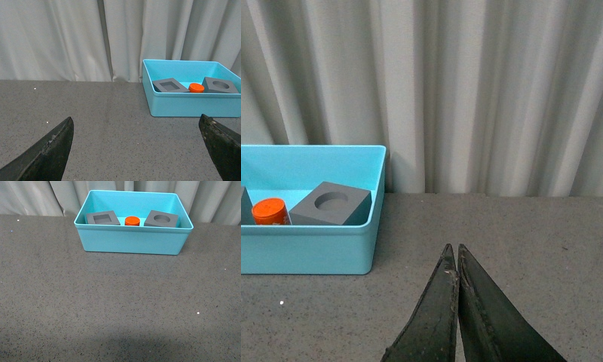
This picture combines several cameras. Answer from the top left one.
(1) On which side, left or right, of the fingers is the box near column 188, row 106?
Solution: Right.
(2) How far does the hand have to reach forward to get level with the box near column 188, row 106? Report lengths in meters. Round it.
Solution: About 0.29 meters.
